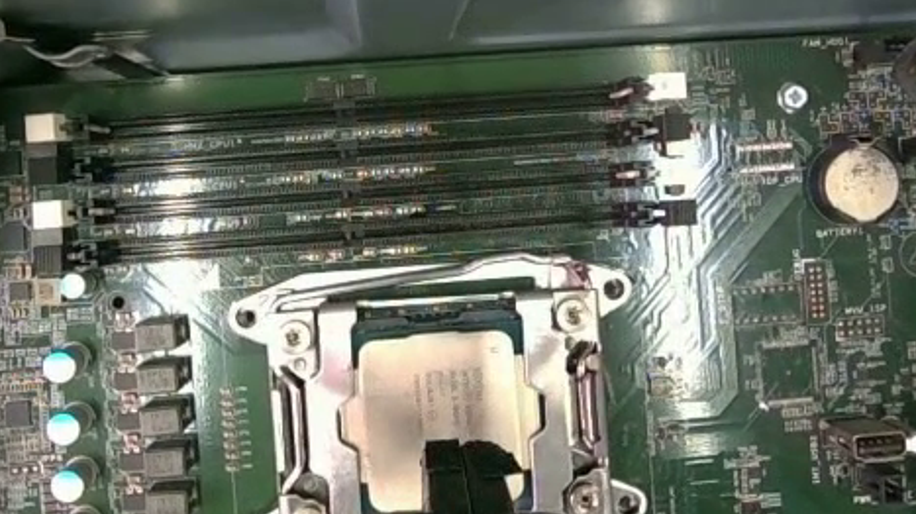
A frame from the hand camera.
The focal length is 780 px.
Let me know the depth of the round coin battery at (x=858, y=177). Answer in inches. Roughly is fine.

8in

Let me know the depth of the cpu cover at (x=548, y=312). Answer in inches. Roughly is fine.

8in

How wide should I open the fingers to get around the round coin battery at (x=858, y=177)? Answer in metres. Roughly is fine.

0.02m

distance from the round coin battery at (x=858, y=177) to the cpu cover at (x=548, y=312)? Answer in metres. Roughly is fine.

0.09m

